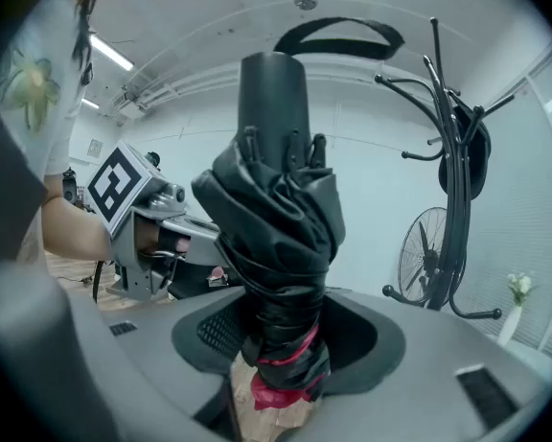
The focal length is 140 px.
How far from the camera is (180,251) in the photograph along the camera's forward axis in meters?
0.12

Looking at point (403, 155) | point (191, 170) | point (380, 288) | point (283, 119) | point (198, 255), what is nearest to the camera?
point (283, 119)

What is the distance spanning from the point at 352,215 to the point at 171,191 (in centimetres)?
155.4

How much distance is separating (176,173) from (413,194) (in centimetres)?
332.0

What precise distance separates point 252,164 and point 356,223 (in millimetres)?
1570

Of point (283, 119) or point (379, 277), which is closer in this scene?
point (283, 119)

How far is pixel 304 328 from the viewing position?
0.09 m

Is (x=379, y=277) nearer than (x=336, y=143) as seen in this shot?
Yes

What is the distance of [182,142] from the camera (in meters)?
2.10

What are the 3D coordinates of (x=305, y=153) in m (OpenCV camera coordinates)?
(0.016, -0.037, 0.073)

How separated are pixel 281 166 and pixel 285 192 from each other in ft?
0.05

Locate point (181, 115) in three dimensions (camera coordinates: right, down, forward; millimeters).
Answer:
(-1892, -2035, 2177)

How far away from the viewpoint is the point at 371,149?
1.35 metres

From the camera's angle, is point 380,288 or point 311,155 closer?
point 311,155

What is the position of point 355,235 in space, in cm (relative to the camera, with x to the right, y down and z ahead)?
(82.4, 15.6, 138.2)

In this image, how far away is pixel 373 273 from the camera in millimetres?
1306

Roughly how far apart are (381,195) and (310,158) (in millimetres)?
1682

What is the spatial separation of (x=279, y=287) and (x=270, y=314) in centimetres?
2.4

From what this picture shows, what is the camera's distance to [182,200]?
16.8cm

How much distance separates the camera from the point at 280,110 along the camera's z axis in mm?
65

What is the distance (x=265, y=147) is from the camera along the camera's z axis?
71 mm

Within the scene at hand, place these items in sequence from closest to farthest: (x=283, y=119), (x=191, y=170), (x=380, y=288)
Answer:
(x=283, y=119), (x=380, y=288), (x=191, y=170)

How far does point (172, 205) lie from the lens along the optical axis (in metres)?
0.15
